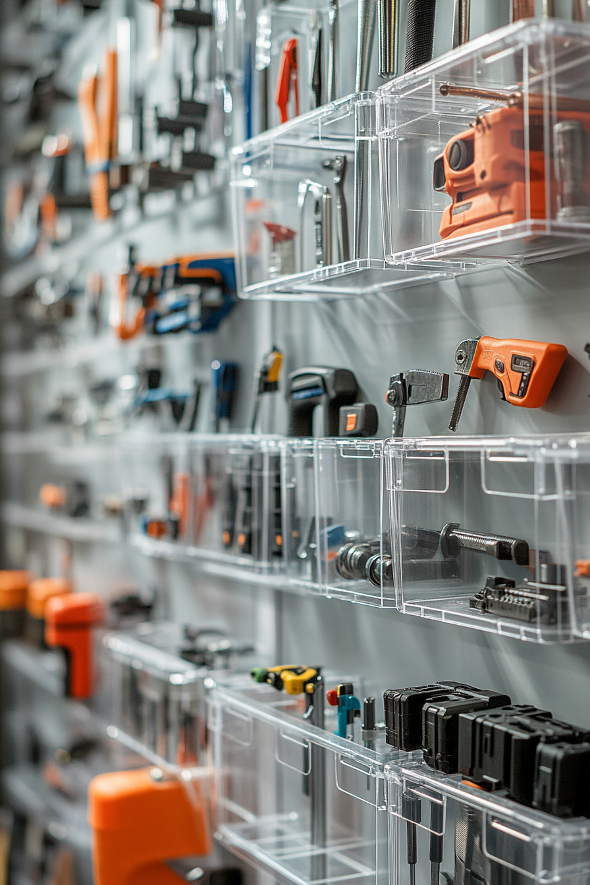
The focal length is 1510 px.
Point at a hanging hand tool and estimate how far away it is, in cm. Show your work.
Pixel: (99, 131)
Endpoints: (99, 219), (110, 49)
Apparent size = √((110 - 99)² + (219 - 49)²) = 170 px
Physical size ≈ 26.0 cm
Depth = focal length · physical size / apparent size = 1510 · 26.0 / 170 = 230.9 cm
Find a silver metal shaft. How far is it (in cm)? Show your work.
Pixel: (459, 401)
Endpoints: (453, 432), (466, 375)
Apparent size = √((466 - 453)² + (432 - 375)²) = 58 px
Physical size ≈ 5.5 cm
Depth = focal length · physical size / apparent size = 1510 · 5.5 / 58 = 143.2 cm
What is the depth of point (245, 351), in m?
1.91
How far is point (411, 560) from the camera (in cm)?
143.1
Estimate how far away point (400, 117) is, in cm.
141.0
